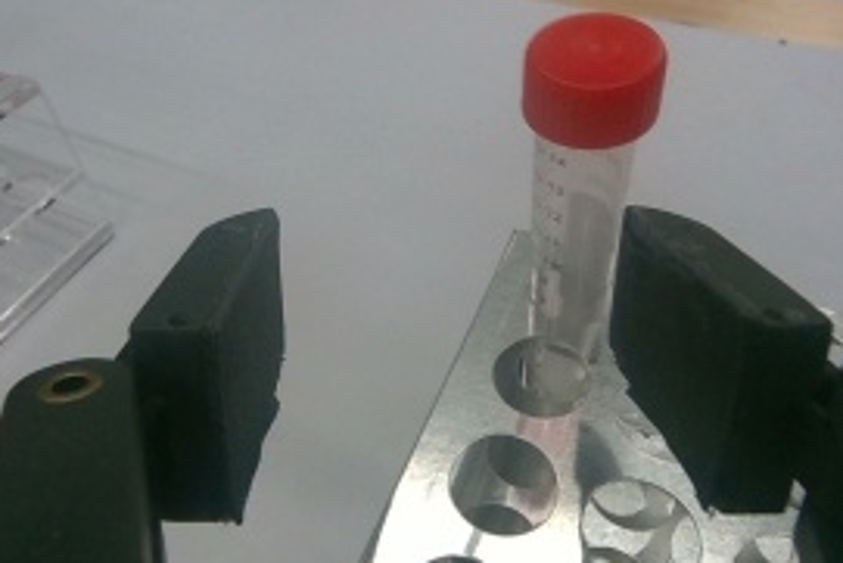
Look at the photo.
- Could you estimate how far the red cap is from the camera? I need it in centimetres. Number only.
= 9.8
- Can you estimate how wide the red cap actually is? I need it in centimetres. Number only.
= 2.0
